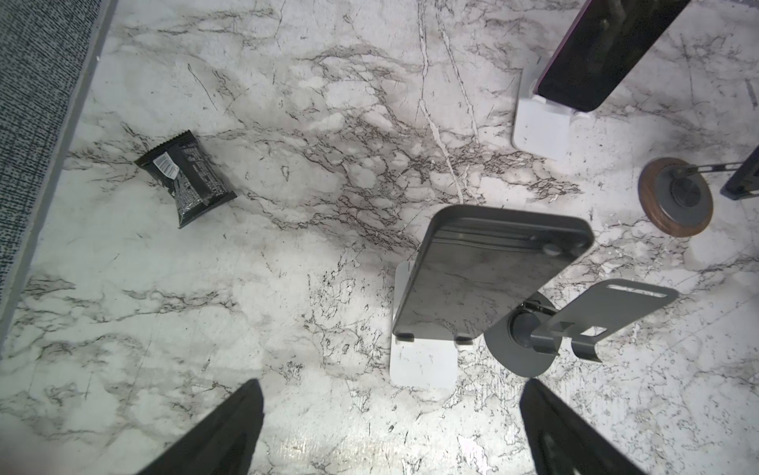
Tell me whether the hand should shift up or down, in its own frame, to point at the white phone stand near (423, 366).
down

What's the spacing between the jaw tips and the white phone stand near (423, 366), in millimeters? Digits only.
173

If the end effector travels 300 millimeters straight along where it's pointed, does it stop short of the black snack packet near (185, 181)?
no

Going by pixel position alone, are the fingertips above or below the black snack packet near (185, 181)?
below

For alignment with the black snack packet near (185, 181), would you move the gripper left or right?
left

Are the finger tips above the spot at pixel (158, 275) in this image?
no

